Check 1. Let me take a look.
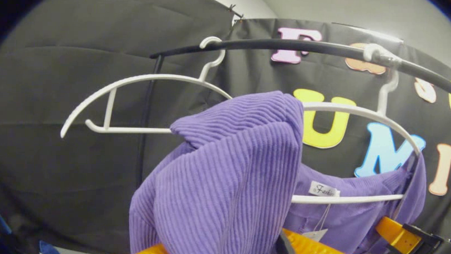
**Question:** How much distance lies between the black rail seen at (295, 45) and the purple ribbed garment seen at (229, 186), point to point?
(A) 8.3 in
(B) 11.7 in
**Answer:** A

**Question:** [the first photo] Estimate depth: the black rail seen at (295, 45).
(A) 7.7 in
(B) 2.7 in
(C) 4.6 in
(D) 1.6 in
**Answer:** A

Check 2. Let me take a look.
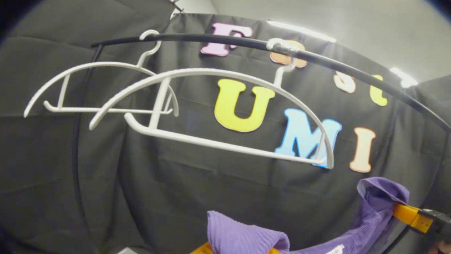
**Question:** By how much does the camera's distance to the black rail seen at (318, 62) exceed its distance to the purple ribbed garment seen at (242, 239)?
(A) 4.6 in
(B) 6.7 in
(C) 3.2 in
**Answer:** A

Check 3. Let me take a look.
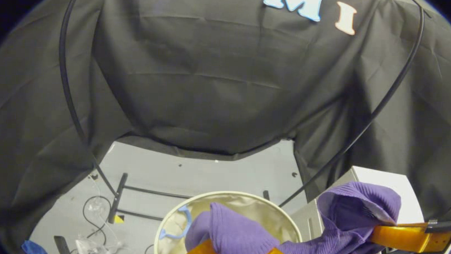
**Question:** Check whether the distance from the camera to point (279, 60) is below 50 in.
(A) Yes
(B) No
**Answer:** A

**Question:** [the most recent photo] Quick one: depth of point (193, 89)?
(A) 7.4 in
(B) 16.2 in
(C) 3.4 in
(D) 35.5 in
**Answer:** D

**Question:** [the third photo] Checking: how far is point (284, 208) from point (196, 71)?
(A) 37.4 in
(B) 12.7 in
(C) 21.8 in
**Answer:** A

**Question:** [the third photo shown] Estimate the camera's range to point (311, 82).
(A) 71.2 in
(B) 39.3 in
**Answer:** B

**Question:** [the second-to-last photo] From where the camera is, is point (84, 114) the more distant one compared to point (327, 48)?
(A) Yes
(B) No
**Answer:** B

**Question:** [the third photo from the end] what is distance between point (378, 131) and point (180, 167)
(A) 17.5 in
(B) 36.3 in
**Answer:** B

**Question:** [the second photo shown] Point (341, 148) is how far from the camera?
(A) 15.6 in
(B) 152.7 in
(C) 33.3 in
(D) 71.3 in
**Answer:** C

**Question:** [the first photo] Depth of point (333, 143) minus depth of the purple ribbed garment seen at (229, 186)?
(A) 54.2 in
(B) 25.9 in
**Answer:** B

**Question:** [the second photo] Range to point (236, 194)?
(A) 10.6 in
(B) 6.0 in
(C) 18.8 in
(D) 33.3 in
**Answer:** D

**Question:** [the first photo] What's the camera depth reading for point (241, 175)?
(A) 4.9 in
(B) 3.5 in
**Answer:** B

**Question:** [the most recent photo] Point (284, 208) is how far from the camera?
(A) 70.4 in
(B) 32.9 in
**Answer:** B

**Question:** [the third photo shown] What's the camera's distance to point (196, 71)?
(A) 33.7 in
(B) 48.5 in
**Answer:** A

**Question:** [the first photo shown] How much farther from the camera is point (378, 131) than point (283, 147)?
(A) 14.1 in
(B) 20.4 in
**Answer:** B

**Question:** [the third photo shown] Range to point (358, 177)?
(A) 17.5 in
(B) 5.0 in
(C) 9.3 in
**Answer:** A

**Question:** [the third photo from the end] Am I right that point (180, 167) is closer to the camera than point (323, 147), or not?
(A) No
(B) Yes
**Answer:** B

